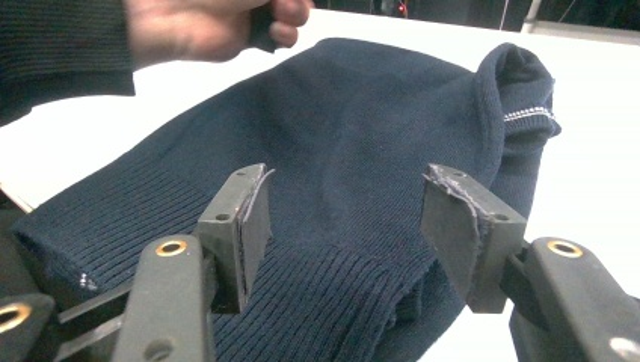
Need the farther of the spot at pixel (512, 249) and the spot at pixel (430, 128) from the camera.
The spot at pixel (430, 128)
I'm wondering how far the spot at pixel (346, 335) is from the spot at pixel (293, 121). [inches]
About 6.7in
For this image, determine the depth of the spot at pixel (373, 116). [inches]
About 10.3in
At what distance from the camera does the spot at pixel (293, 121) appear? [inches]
About 10.4in
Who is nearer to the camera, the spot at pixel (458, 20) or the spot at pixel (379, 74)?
The spot at pixel (379, 74)
